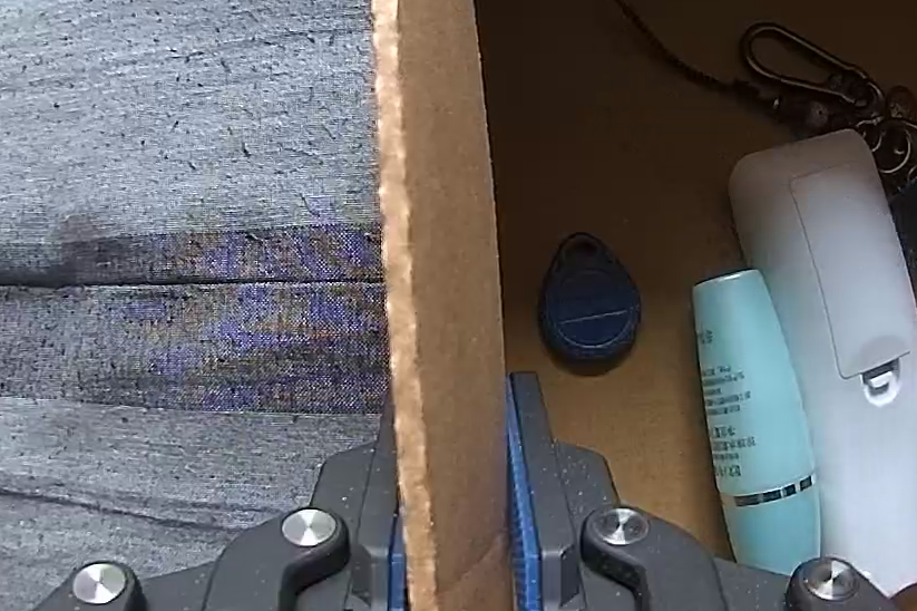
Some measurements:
1. Someone wants to drag the open cardboard box at (423, 115) to the white remote. Do they drag it right or left in the picture?
[1] right [2] left
1
2. Does sliding the open cardboard box at (423, 115) across to the carabiner bring it closer to the camera or take it farther from the camera?
[1] closer [2] farther
2
3. Which way across the photo must the blue key fob be dragged so that it reaches the white remote? Select right or left.
[1] right [2] left
1
4. Is the blue key fob less wide than 2 inches?
[1] Yes [2] No
1
5. If a person carried the teal tube to the open cardboard box at (423, 115), would they be moving it farther from the camera or closer to the camera?
[1] closer [2] farther
1
